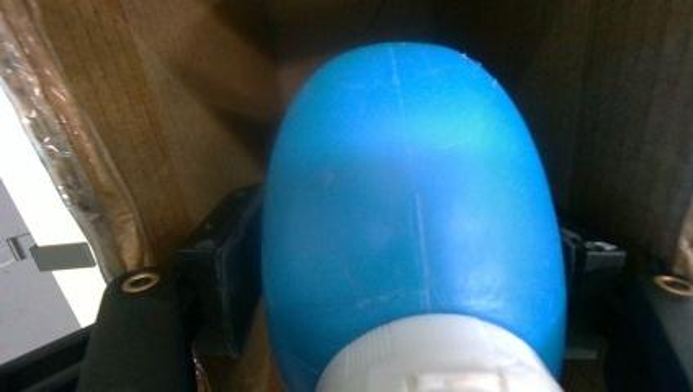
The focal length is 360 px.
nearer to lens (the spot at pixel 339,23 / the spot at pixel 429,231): The spot at pixel 429,231
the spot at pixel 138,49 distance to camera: 6.5 cm
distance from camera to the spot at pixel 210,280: 6.4 cm
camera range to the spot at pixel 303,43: 19.2 cm
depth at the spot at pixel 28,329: 31.7 cm
